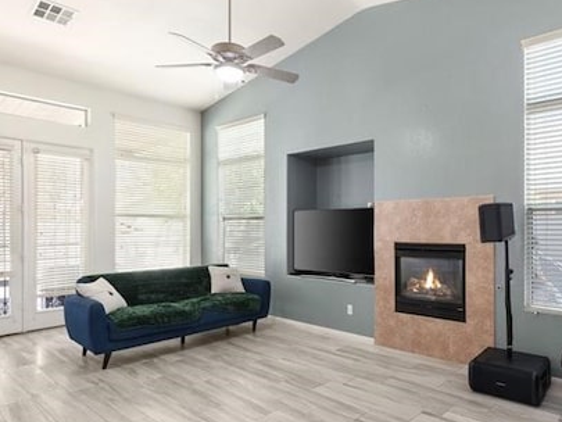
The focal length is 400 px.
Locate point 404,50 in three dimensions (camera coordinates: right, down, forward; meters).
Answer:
(1.38, -1.77, 4.34)

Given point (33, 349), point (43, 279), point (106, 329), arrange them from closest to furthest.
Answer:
point (106, 329), point (33, 349), point (43, 279)

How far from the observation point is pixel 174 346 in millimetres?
4733

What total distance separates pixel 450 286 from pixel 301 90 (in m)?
3.21

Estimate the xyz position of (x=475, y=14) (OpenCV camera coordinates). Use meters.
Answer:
(1.92, -1.93, 3.80)

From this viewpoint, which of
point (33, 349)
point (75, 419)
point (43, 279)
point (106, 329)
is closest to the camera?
point (75, 419)

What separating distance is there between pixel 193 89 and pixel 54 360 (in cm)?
410

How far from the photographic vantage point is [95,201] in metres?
6.12

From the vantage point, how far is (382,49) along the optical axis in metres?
4.55

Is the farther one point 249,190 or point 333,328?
point 249,190

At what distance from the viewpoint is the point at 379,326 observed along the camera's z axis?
4.43m

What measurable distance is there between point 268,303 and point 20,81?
4223mm

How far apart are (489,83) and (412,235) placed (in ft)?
5.51

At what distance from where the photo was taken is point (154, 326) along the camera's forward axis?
429cm

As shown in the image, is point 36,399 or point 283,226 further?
point 283,226

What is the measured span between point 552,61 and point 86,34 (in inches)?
190

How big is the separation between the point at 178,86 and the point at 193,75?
46 cm

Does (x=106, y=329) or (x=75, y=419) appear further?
(x=106, y=329)

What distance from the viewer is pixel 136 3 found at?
14.4ft

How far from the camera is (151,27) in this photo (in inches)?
189

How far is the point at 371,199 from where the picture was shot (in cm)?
516

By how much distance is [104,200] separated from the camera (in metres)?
6.20

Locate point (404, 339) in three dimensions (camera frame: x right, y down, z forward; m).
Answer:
(1.38, 1.43, 4.20)
